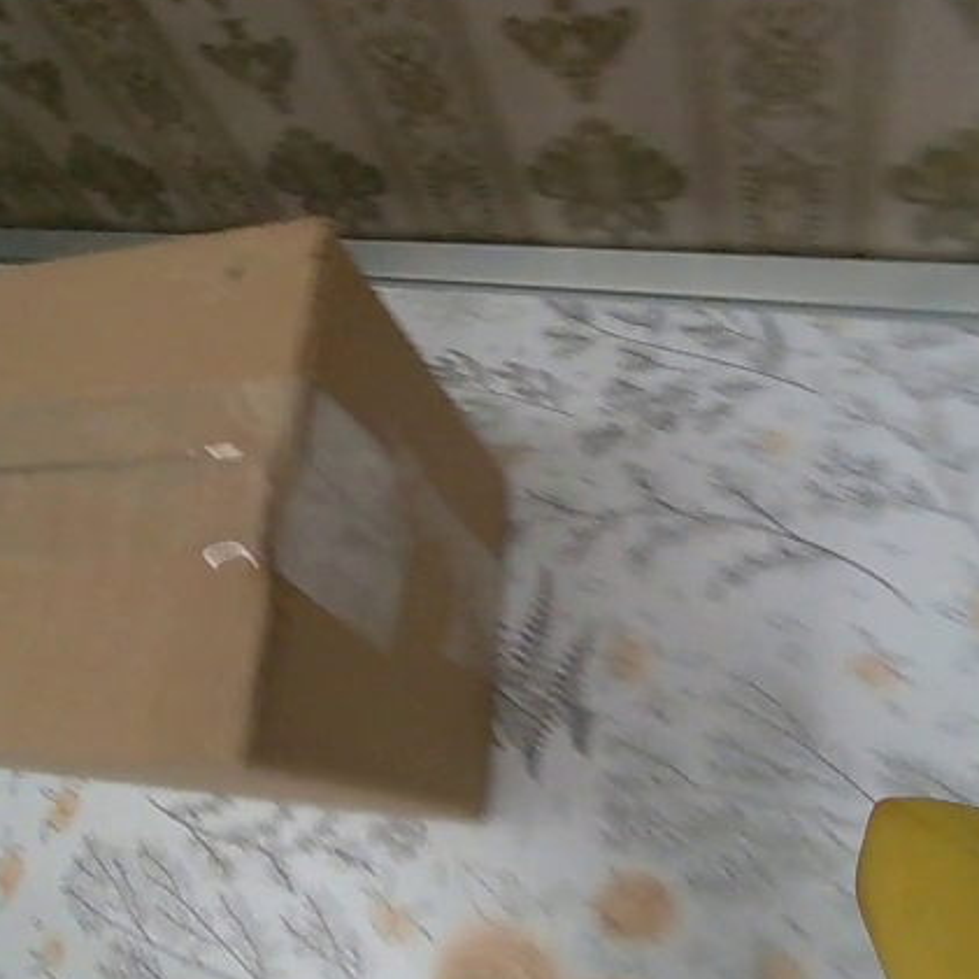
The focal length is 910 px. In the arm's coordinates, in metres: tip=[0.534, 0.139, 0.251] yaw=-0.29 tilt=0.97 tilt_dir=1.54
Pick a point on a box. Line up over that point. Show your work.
Box: at (140, 515)
Spot straight below the gripper: (666, 935)
Offset right in the image ≈ -0.088 m
Offset up in the image ≈ 0.085 m
Image right, in the arm's axes = (cos(yaw), sin(yaw)) = (cos(-0.29), sin(-0.29)) = (0.958, -0.286)
Image up, in the arm's axes = (-sin(yaw), cos(yaw)) = (0.286, 0.958)
Move = offset right * image right + offset up * image up = -0.088 * (0.958, -0.286) + 0.085 * (0.286, 0.958) = (-0.060, 0.107) m
Goal = tip + move = (0.534, 0.139) + (-0.060, 0.107) = (0.474, 0.246) m
Distance to move = sqrt((-0.060)^2 + 0.107^2) = 0.123 m
Already lined up (within 0.02 m)? 0.123 >= 0.02, so no
